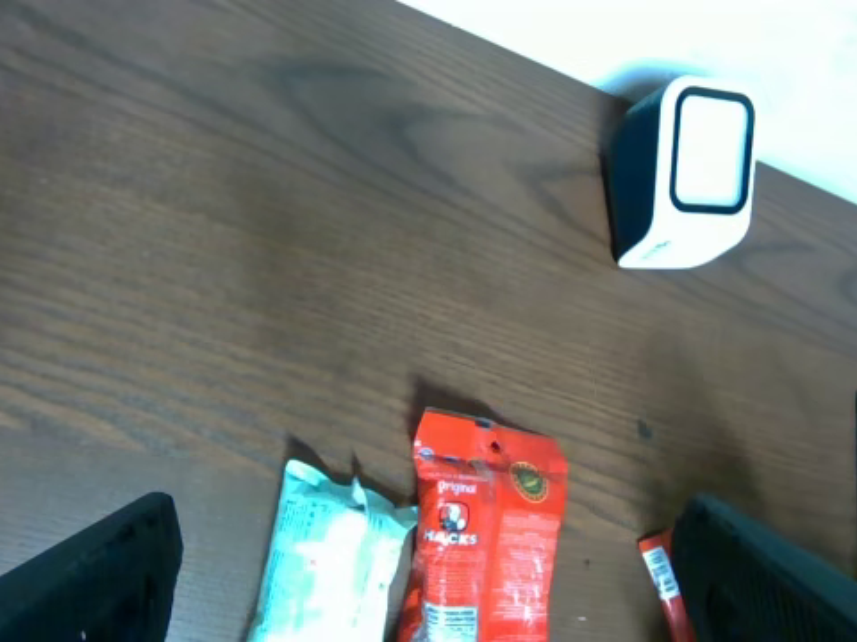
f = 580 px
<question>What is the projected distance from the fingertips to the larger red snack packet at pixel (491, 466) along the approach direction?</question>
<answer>20.8cm</answer>
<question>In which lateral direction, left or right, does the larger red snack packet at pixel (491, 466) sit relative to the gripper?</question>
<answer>right</answer>
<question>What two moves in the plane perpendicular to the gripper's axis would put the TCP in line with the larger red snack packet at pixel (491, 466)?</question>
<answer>right: 4.3cm / down: 16.3cm</answer>
